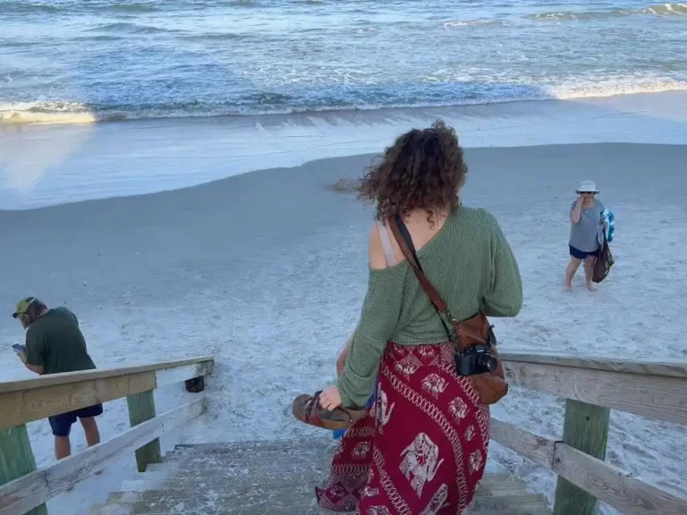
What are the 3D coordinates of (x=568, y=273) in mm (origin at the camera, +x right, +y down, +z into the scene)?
(2433, 170, 7793)

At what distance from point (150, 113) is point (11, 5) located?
1930 centimetres

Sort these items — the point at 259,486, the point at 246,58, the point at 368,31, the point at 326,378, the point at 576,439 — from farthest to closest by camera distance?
the point at 368,31
the point at 246,58
the point at 326,378
the point at 259,486
the point at 576,439

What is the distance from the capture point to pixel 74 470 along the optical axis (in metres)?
2.91

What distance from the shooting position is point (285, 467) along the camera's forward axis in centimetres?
391

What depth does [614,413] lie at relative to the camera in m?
5.23

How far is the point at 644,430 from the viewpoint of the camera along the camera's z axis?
5.00 meters

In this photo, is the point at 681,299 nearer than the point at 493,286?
No

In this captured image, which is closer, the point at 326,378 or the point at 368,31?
the point at 326,378

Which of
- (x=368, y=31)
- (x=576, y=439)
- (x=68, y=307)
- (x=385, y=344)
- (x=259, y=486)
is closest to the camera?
(x=385, y=344)

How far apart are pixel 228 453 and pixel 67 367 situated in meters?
1.40

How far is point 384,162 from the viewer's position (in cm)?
227

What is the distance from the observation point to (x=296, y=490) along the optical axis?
3.41 metres

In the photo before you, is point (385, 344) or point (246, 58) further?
point (246, 58)

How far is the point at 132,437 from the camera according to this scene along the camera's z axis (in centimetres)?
376

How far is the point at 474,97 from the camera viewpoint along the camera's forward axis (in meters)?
18.0

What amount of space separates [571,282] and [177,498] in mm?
5641

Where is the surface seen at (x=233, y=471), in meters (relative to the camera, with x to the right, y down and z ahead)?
(-0.59, 1.14, 3.78)

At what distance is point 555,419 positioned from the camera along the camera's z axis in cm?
536

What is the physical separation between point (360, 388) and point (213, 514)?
1.26 metres

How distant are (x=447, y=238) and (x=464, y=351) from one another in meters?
0.38

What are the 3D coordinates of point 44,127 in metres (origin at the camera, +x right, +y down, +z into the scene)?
(-6.59, -2.87, 15.64)

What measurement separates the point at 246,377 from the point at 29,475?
3.83m
